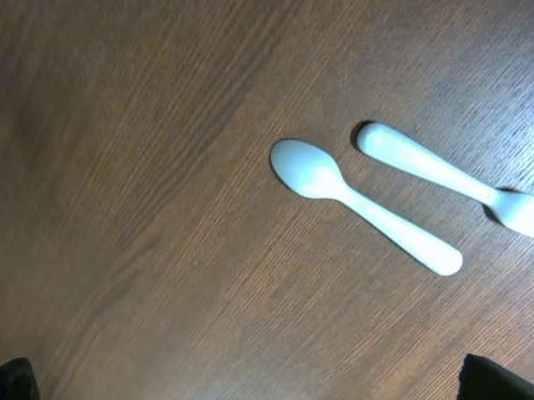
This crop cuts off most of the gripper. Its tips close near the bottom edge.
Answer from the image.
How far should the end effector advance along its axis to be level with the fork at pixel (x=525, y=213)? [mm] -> 186
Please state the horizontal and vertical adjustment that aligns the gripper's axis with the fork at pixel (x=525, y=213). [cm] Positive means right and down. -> (+19.2, +3.4)
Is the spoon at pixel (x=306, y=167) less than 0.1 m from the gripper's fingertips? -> Nope
